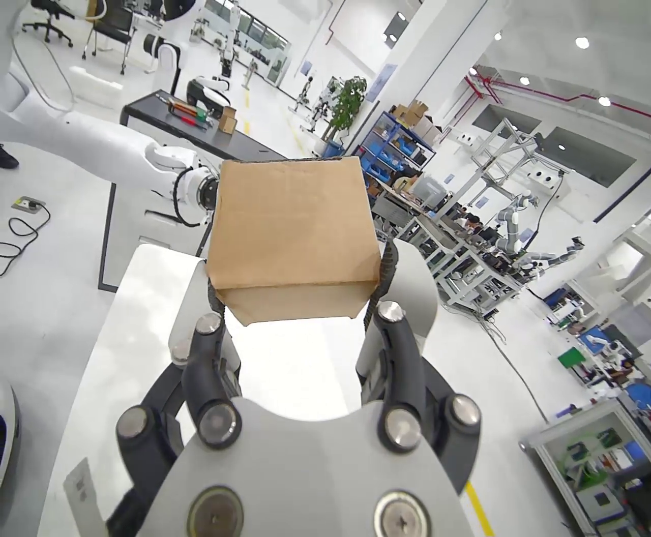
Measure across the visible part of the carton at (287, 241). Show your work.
Real span ≈ 7.7 cm
Edge pixels: (210, 244), (376, 239)
Apparent span = sqrt((376 - 210)^2 + (244 - 239)^2) = 166 px
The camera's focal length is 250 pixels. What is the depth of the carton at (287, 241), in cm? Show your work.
Depth = focal length * real span / apparent span = 250 * 7.7 / 166 = 11.6 cm
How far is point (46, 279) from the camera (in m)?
1.101
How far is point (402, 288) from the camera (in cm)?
9.3
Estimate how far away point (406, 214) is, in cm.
457.3
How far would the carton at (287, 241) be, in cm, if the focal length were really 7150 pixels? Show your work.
Depth = focal length * real span / apparent span = 7150 * 7.7 / 166 = 331.7 cm
